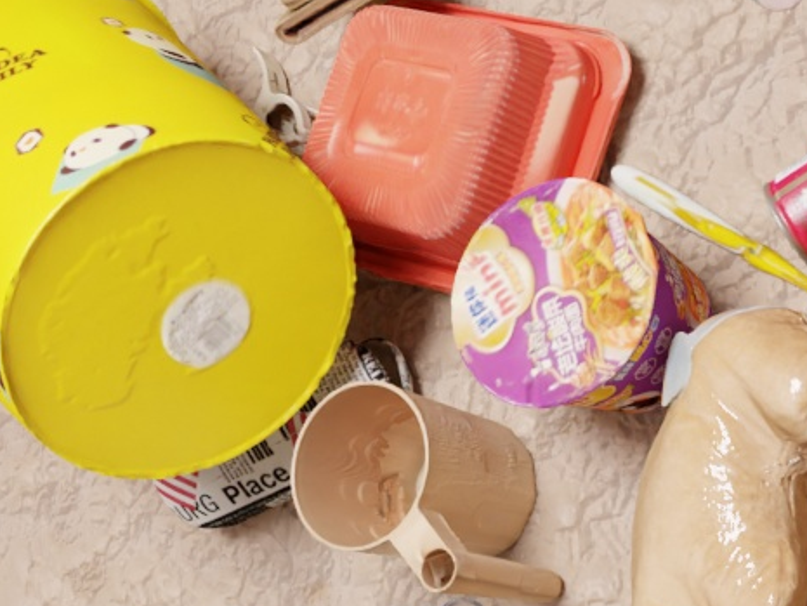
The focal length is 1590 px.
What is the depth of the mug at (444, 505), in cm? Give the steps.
Opposite edges: (291, 482), (563, 580)
Physical size ≈ 14.6 cm
Size in pixels = √((563 − 291)² + (580 − 482)²) = 289 px
Depth = focal length × physical size / size in pixels = 1590 × 14.6 / 289 = 80.3 cm
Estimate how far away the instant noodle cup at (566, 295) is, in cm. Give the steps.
Opposite edges: (450, 293), (709, 295)
Physical size ≈ 12.8 cm
Size in pixels = √((709 − 450)² + (295 − 293)²) = 259 px
Depth = focal length × physical size / size in pixels = 1590 × 12.8 / 259 = 78.6 cm
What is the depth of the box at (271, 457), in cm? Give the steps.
Opposite edges: (180, 518), (405, 356)
Physical size ≈ 15.4 cm
Size in pixels = √((405 − 180)² + (518 − 356)²) = 277 px
Depth = focal length × physical size / size in pixels = 1590 × 15.4 / 277 = 88.4 cm
